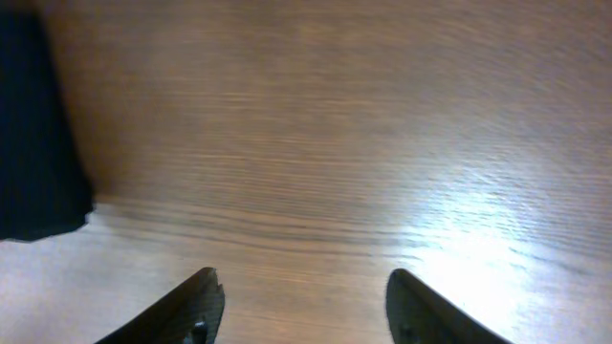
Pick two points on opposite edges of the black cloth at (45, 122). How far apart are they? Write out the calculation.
Physical size: about 12.4 cm
Edge pixels: (45, 39), (45, 236)
Size in pixels = 236 - 39 = 197 px
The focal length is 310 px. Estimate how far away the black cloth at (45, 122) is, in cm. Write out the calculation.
Distance from the camera = focal length * physical size / size in pixels = 310 * 12.4 / 197 = 19.5 cm
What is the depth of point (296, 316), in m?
0.243
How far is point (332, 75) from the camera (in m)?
0.165
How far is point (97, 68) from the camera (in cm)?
18.4
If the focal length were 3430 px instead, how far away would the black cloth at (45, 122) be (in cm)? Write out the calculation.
Distance from the camera = focal length * physical size / size in pixels = 3430 * 12.4 / 197 = 215.9 cm
